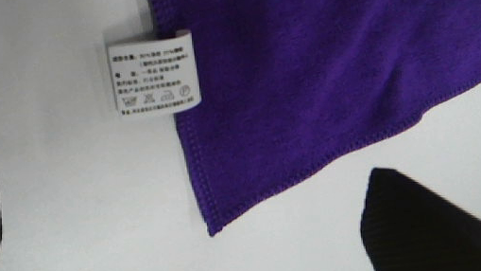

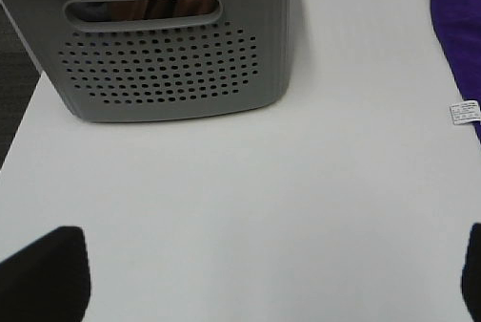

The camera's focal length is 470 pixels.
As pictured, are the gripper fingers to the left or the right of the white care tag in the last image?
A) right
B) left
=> B
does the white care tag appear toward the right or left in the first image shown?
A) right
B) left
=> B
